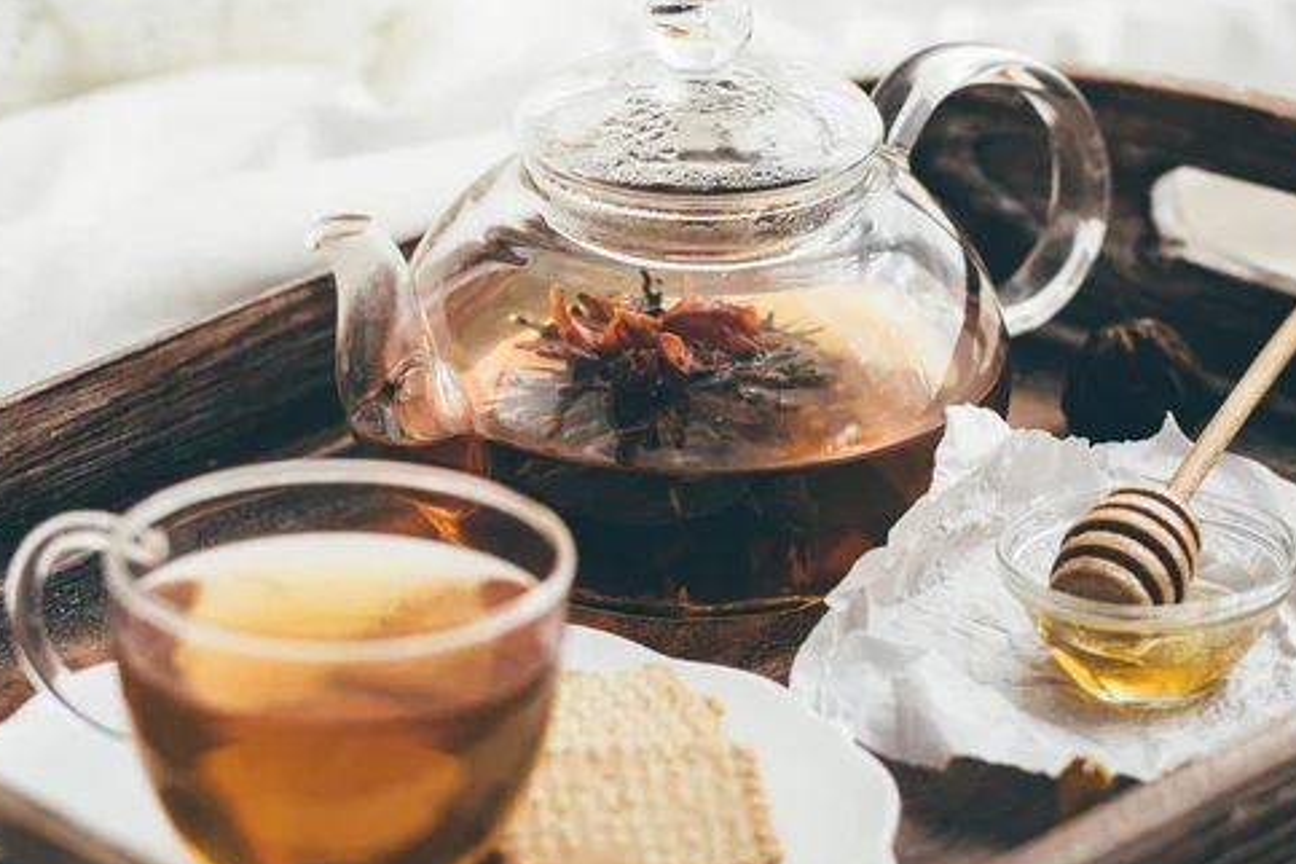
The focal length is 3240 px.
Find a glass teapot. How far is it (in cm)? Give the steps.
Position in the image: (709, 307)
Edge pixels: (350, 414), (1106, 189)
Size in the image = √((1106 - 350)² + (414 - 189)²) = 789 px
Real size ≈ 18.4 cm
Depth = focal length × real size / size in the image = 3240 × 18.4 / 789 = 75.6 cm
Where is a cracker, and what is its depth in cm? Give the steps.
Position in the image: (637, 795)
Edge pixels: (513, 817), (760, 779)
Size in the image = √((760 - 513)² + (817 - 779)²) = 250 px
Real size ≈ 5.0 cm
Depth = focal length × real size / size in the image = 3240 × 5.0 / 250 = 64.8 cm
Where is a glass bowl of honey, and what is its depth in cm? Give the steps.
Position in the image: (1155, 631)
Edge pixels: (1023, 607), (1289, 594)
Size in the image = √((1289 - 1023)² + (607 - 594)²) = 266 px
Real size ≈ 5.8 cm
Depth = focal length × real size / size in the image = 3240 × 5.8 / 266 = 70.6 cm
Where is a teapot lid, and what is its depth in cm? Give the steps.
Position in the image: (696, 105)
Edge pixels: (519, 108), (873, 105)
Size in the image = √((873 - 519)² + (108 - 105)²) = 354 px
Real size ≈ 8.3 cm
Depth = focal length × real size / size in the image = 3240 × 8.3 / 354 = 76.0 cm
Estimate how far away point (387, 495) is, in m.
0.639
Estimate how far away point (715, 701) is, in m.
0.682
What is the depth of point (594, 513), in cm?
74.2
